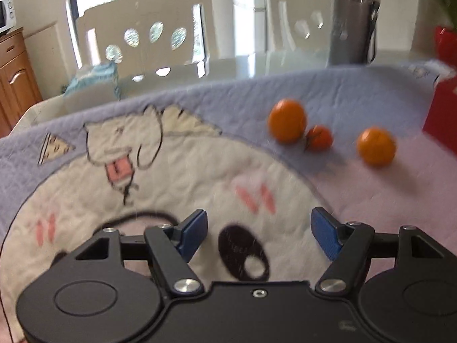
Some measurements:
width check, the small orange-red tomato @ [318, 139] vs 1 cm: is it wider
Yes or no? Answer: Yes
How distant is the quilted blanket @ [130, 165] from the small orange-red tomato @ [318, 139], in centimetres? A rough figure will do. Answer: About 17 cm
Estimate the distance from the camera to the quilted blanket. (Unit: centimetres) A rough figure will do. Answer: About 21 cm
